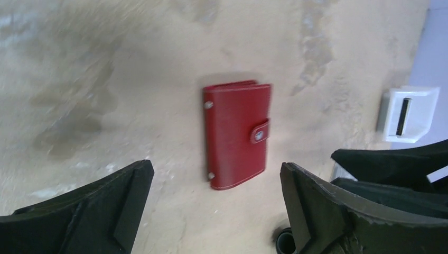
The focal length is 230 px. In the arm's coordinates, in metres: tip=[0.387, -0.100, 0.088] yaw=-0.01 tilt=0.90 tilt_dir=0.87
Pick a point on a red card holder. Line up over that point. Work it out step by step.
Red card holder: pixel (237, 101)
Where the gripper would land: (166, 143)
Offset right in the image ≈ 0.065 m
Offset up in the image ≈ 0.036 m
Image right, in the arm's axes = (cos(yaw), sin(yaw)) = (cos(-0.01), sin(-0.01)) = (1.000, -0.010)
Image up, in the arm's axes = (-sin(yaw), cos(yaw)) = (0.010, 1.000)
Move = offset right · image right + offset up · image up = 0.065 · (1.000, -0.010) + 0.036 · (0.010, 1.000) = (0.065, 0.035) m
New position = tip + move = (0.387, -0.100) + (0.065, 0.035) = (0.452, -0.065) m
Length of the move = √(0.065² + 0.035²) = 0.074 m
Lined up to begin with (within 0.02 m)? 0.074 ≥ 0.02, so no
